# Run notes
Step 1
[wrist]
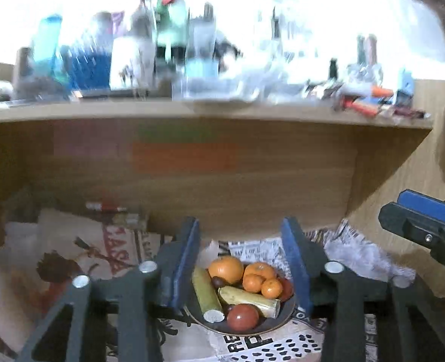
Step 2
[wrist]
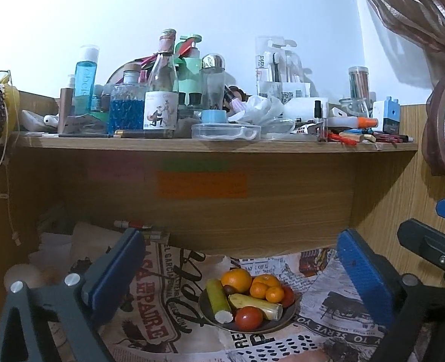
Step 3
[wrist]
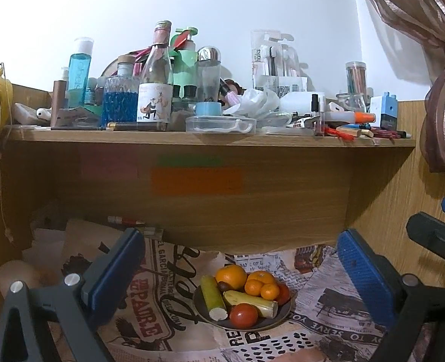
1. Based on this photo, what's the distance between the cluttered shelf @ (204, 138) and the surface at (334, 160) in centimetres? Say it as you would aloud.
Forty-two centimetres
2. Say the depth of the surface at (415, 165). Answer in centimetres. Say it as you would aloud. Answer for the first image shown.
Thirty-four centimetres
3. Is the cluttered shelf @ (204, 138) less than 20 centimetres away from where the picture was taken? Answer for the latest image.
No
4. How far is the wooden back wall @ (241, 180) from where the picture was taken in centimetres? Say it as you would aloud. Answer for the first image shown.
Forty-nine centimetres
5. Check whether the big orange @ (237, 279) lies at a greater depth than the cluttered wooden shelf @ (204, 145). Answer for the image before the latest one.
Yes
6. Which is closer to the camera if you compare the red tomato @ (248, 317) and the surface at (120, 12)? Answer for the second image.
The red tomato @ (248, 317)
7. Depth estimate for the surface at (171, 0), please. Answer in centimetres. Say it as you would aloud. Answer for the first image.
Twenty-nine centimetres
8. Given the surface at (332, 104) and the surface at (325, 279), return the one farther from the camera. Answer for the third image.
The surface at (325, 279)
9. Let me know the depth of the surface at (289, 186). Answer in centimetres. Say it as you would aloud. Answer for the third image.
Fifty-seven centimetres
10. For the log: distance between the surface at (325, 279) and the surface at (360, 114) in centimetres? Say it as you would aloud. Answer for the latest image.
Forty centimetres
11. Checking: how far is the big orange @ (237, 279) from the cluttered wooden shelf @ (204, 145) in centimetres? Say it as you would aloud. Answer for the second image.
Thirty-one centimetres
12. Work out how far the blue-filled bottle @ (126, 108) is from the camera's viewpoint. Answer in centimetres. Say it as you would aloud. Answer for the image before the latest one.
Thirty-one centimetres
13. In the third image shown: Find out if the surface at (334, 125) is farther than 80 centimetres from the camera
No
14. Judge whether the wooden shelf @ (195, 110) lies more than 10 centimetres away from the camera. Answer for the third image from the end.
Yes
